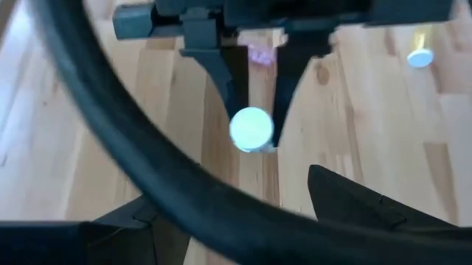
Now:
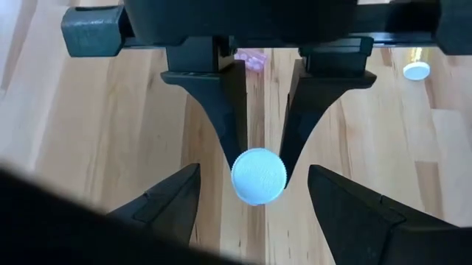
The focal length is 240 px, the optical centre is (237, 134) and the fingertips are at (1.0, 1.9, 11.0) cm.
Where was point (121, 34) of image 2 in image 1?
[152, 21]
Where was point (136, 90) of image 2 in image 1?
[161, 86]
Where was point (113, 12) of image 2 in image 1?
[147, 7]
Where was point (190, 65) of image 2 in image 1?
[200, 41]
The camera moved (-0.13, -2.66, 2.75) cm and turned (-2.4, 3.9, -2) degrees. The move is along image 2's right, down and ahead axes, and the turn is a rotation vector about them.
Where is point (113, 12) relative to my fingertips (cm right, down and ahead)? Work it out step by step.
Same point in image 1: (147, 7)
Lens distortion: small
Without the rotation = (147, 7) rotated by (2.4, -3.9, 2) degrees = (130, -14)
Disparity in y = -14 - 12 = -26 px
Pixels from centre = -14 - 134 = -148 px
Depth = (focal length · move down - pixels from centre · move ahead) / disparity = (240 · (-2.66) - (-148) · 2.75) / (-26) = (-638.4 - (-407)) / (-26) = -231.4 / (-26) = 8.9 cm
Right of the camera = (x - centre x) · depth / focal length = (113 - 237) · 8.9 / 240 = -4.6 cm
Down from the camera = (y - centre y) · depth / focal length = (12 - 134) · 8.9 / 240 = -4.5 cm
Offset = (right, down, depth) - fingertips = (-4.6, -4.5, 8.9) - (1.0, 1.9, 11.0) = (-5.6, -6.4, -2.1) cm
Between the fingers? no
